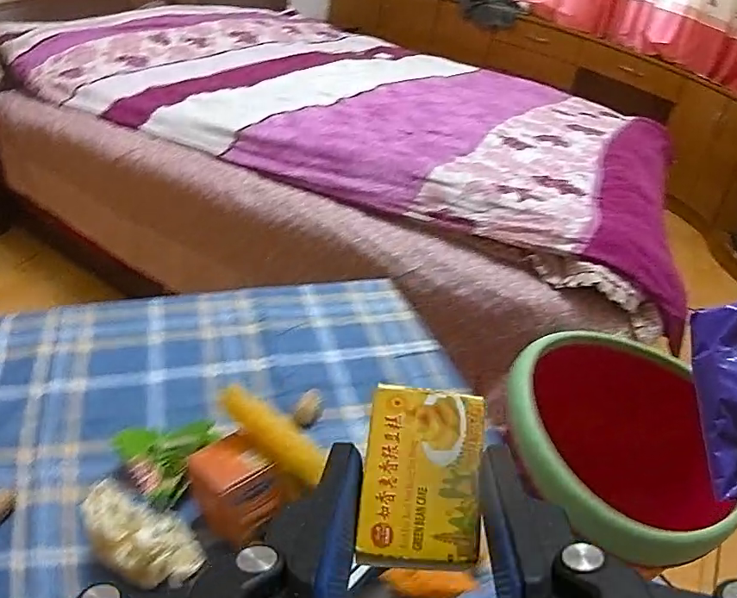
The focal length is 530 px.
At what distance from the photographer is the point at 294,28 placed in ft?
7.562

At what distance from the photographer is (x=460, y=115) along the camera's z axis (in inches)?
54.92

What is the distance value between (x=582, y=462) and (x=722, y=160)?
253.0cm

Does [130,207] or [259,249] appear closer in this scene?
[259,249]

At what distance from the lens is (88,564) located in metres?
0.263

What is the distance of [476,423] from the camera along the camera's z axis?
0.384 feet

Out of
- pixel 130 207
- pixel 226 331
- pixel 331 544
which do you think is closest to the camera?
pixel 331 544

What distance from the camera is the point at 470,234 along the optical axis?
2.791 feet

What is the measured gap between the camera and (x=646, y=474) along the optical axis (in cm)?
51.1

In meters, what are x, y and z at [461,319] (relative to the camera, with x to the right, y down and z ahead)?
(0.145, 0.031, 0.817)

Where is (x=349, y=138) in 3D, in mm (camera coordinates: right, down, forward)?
(-42, -322, 1030)

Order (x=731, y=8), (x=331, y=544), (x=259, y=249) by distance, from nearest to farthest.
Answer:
(x=331, y=544) → (x=259, y=249) → (x=731, y=8)

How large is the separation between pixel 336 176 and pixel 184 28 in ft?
4.721

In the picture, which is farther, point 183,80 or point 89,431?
point 183,80

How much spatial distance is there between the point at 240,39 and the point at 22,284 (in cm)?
126.0

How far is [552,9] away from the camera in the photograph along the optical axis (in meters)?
2.877

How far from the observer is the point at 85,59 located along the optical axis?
1.429m

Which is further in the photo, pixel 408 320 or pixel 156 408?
pixel 408 320

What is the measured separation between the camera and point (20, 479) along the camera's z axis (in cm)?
29.8

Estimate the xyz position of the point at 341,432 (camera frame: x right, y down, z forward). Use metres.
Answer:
(-0.021, 0.101, 0.392)

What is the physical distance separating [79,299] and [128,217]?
357 millimetres

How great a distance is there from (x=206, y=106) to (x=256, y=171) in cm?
34.1

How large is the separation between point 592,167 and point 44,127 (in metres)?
1.451
